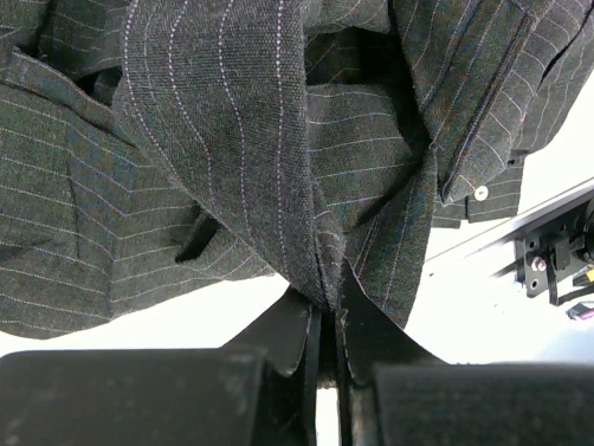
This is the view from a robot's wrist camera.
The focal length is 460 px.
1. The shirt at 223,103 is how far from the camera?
I'd say 10.8 cm.
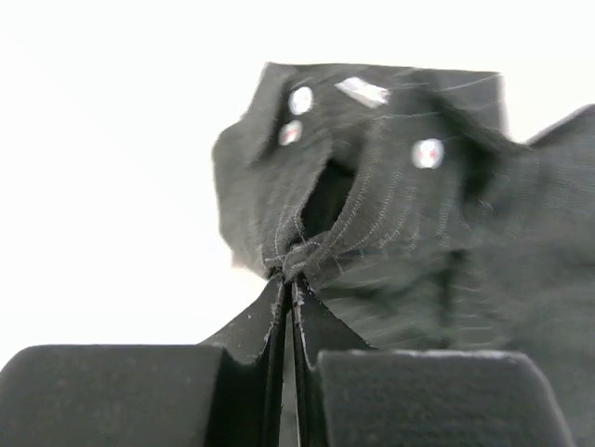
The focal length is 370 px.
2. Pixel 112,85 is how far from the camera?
I'd say 41.9 cm.
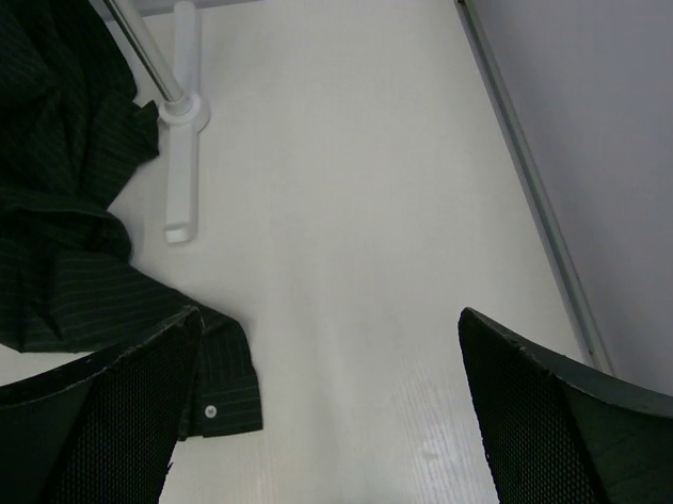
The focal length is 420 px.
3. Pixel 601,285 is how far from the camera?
I'd say 45.5 cm.
